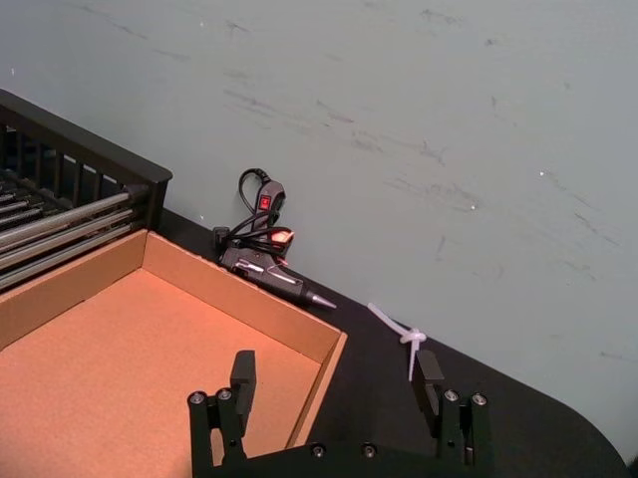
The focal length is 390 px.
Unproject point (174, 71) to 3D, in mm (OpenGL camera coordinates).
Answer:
(-152, 180, -404)

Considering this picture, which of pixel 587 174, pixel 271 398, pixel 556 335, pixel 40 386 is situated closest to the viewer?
pixel 40 386

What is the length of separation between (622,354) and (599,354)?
0.019 meters

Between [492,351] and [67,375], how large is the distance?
0.384m

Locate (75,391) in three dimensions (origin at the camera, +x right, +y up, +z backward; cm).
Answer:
(-15.4, -9.2, -24.3)

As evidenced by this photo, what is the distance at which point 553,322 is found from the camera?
0.386m

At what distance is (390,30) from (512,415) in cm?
36.9

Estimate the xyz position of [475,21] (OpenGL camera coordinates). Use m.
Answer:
(0.125, 0.182, -0.316)

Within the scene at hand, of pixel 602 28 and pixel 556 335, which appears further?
pixel 556 335

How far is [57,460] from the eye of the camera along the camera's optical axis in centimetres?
20.8

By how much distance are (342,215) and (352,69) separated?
5.49 inches

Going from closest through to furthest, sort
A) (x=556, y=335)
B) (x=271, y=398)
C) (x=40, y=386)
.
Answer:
(x=40, y=386) < (x=271, y=398) < (x=556, y=335)

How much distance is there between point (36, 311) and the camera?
10.31 inches

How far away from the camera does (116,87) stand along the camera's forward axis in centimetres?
43.1

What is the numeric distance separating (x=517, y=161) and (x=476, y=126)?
0.158 ft

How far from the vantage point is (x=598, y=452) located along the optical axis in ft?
1.198

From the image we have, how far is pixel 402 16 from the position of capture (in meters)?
0.329

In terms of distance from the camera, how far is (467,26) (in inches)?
12.55

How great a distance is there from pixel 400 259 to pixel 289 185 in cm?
13.8

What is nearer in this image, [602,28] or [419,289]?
[602,28]

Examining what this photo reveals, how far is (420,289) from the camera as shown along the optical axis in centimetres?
41.2

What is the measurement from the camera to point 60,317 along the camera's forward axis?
28.5 centimetres

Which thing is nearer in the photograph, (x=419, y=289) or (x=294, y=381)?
(x=294, y=381)
